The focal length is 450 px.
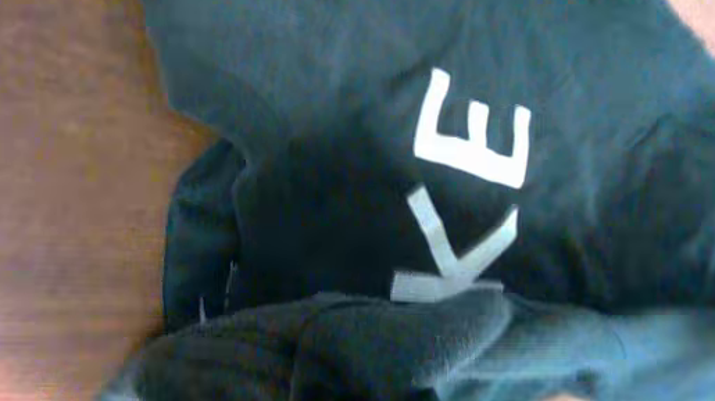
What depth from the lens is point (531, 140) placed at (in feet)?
0.954

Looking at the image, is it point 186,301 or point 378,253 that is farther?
point 378,253

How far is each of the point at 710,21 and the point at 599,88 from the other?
0.187 metres

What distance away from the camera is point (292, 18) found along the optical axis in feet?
0.710

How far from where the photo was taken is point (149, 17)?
190 mm

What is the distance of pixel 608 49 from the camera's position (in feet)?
1.055

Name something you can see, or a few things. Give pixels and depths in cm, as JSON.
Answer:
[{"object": "shirt", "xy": [572, 125], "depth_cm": 30.9}, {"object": "white letters", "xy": [476, 158], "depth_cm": 27.0}]

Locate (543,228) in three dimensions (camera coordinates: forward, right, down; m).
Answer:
(0.299, 0.127, 0.019)

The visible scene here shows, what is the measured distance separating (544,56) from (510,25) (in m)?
0.035

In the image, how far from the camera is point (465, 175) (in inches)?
10.49

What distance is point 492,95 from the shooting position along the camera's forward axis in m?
0.274

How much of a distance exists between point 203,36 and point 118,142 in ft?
0.185

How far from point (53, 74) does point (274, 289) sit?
0.402 feet

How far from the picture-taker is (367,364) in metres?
0.083

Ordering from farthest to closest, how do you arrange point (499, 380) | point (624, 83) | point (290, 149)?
point (624, 83)
point (499, 380)
point (290, 149)

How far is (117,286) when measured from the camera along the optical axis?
0.188 metres

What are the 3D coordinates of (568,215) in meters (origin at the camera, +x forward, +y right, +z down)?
(0.310, 0.150, 0.011)

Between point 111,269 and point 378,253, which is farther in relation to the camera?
point 378,253
